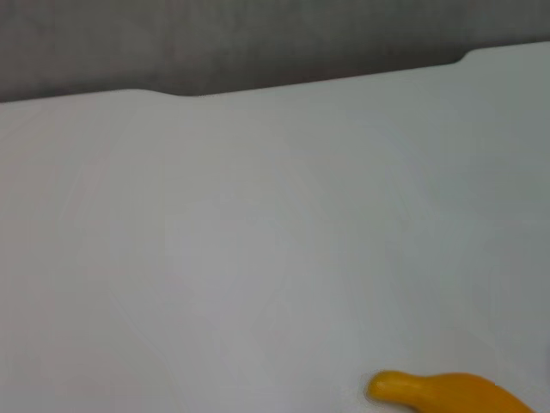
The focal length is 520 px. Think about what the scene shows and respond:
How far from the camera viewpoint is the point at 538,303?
329 mm

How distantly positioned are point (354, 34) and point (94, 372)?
1.289ft

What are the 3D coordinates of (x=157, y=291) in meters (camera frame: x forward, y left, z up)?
(0.316, 0.067, -0.050)

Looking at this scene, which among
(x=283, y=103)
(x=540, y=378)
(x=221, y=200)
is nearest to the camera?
(x=540, y=378)

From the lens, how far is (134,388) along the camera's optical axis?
0.901 feet

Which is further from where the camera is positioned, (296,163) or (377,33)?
(377,33)

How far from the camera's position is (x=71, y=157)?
0.387m

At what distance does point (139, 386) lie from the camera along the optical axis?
0.275 meters

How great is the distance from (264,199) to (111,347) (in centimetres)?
14.3

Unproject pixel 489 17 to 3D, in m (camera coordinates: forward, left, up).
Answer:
(0.572, -0.238, 0.207)

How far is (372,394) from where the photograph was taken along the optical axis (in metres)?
0.270

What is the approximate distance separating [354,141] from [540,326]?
0.191 meters

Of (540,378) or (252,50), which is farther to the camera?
(252,50)

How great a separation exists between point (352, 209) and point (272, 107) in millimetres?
130

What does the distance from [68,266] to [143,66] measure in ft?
0.680

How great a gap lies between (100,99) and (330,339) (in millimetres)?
273

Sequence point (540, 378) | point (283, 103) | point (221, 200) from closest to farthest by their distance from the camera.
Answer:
1. point (540, 378)
2. point (221, 200)
3. point (283, 103)

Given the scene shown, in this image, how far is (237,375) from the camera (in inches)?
10.96

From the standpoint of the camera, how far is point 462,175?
0.410 meters

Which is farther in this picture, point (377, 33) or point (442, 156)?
point (377, 33)

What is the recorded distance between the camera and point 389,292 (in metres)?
0.324

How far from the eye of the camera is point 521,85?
1.741 ft

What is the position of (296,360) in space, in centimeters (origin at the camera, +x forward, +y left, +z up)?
(28.7, -1.5, -8.3)
